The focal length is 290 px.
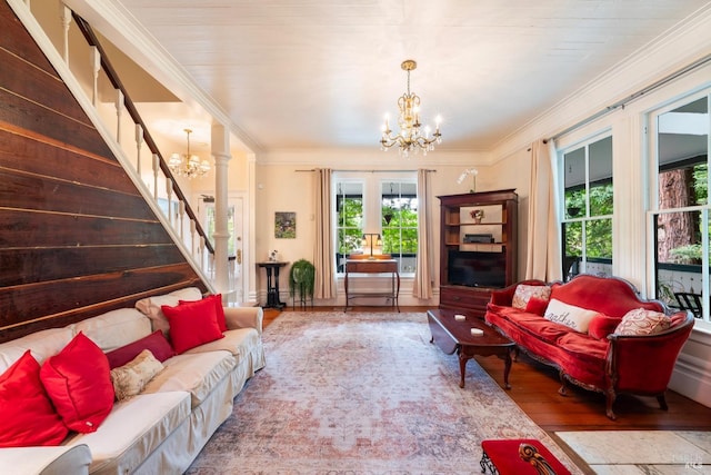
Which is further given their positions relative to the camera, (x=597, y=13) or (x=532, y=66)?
(x=532, y=66)

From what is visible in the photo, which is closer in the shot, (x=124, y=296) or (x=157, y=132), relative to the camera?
(x=124, y=296)

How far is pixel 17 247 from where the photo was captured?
1572 millimetres

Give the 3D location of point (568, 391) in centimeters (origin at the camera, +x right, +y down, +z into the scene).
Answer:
(180, 130, 244)

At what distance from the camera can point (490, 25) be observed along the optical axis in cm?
219

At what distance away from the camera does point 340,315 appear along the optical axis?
189 inches

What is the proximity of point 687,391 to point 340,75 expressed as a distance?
4020mm

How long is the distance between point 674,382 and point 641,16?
2894 millimetres

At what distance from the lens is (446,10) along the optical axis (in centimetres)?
205

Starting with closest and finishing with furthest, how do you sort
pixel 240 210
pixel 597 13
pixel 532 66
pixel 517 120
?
pixel 597 13 → pixel 532 66 → pixel 517 120 → pixel 240 210

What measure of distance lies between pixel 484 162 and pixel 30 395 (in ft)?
19.9

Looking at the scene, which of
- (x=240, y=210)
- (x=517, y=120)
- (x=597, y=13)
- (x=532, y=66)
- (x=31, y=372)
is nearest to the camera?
(x=31, y=372)

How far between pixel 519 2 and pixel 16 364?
138 inches

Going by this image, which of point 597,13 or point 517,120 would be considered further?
point 517,120

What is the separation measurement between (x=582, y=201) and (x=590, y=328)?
1.69m

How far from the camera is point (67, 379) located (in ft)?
4.37

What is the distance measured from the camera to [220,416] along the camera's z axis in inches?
77.2

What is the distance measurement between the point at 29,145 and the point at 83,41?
7.42 feet

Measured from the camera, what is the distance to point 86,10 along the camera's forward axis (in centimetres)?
197

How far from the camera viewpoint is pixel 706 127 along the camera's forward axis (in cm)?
229

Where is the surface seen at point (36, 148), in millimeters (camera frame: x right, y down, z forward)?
(-1855, -516, 1673)

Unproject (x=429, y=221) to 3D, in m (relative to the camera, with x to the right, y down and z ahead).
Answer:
(1.36, -0.29, 5.29)

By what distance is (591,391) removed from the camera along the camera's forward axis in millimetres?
2320
